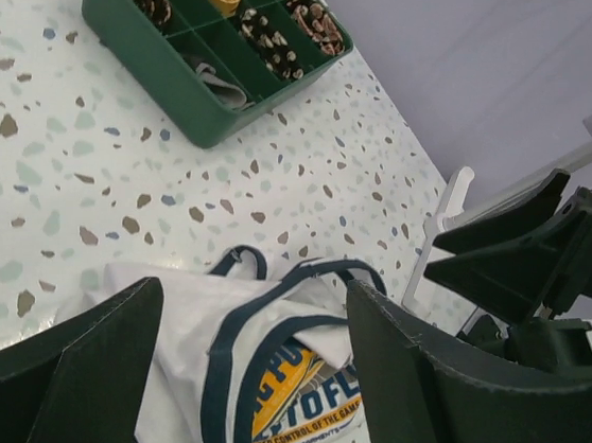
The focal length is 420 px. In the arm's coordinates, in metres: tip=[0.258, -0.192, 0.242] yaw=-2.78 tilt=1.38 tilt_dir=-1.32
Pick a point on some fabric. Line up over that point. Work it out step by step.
Fabric: at (225, 325)
Going straight down, the gripper lands at: (107, 373)
Gap right in the image ≈ 0.062 m
Gap up in the image ≈ 0.029 m
Image right, in the arm's axes = (cos(yaw), sin(yaw)) = (cos(-2.78), sin(-2.78)) = (-0.935, -0.354)
Image up, in the arm's axes = (-sin(yaw), cos(yaw)) = (0.354, -0.935)
Move = gap right × image right + gap up × image up = 0.062 × (-0.935, -0.354) + 0.029 × (0.354, -0.935) = (-0.048, -0.049) m
New position = tip + move = (0.258, -0.192) + (-0.048, -0.049) = (0.210, -0.241) m
Length of the move = √((-0.048)² + (-0.049)²) = 0.069 m
Lined up to begin with (within 0.02 m)? 0.069 ≥ 0.02, so no
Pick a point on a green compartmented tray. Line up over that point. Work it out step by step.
Green compartmented tray: at (199, 32)
Going straight down, the gripper lands at: (107, 373)
Gap right in the image ≈ 0.021 m
Gap up in the image ≈ 0.366 m
Image right, in the arm's axes = (cos(yaw), sin(yaw)) = (cos(-2.78), sin(-2.78)) = (-0.935, -0.354)
Image up, in the arm's axes = (-sin(yaw), cos(yaw)) = (0.354, -0.935)
Move = gap right × image right + gap up × image up = 0.021 × (-0.935, -0.354) + 0.366 × (0.354, -0.935) = (0.110, -0.350) m
New position = tip + move = (0.258, -0.192) + (0.110, -0.350) = (0.368, -0.542) m
Length of the move = √(0.110² + (-0.350)²) = 0.367 m
Lined up to begin with (within 0.02 m)? 0.367 ≥ 0.02, so no
